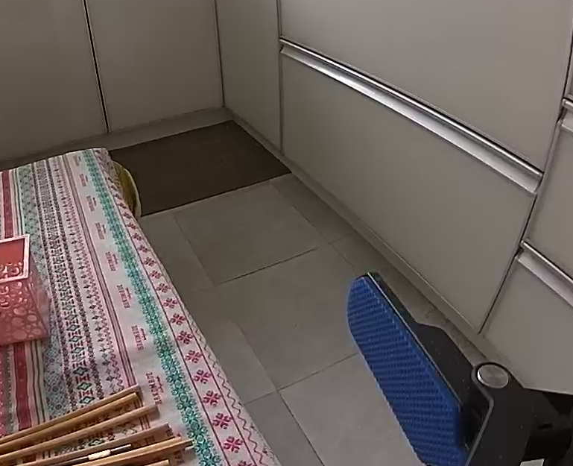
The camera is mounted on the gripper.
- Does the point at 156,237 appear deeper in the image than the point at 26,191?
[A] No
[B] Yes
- B
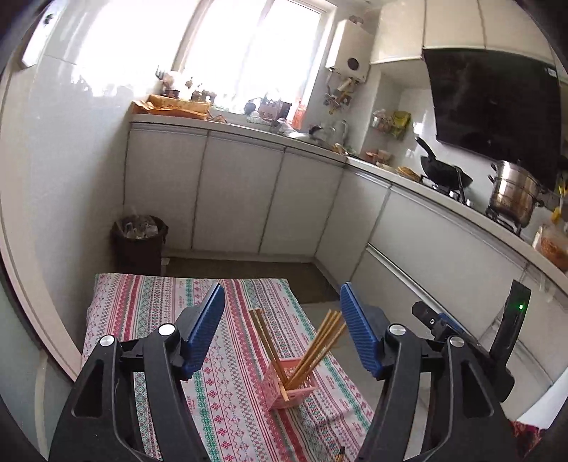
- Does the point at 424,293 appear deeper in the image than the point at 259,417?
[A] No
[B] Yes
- B
